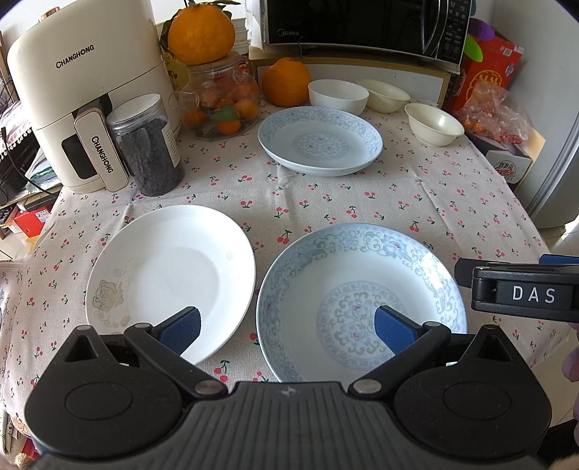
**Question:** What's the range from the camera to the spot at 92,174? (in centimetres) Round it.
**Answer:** Roughly 30 cm from the viewpoint.

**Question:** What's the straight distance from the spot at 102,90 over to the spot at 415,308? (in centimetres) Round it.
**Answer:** That's roughly 42 cm.

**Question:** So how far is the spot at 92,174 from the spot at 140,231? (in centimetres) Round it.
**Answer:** About 16 cm.

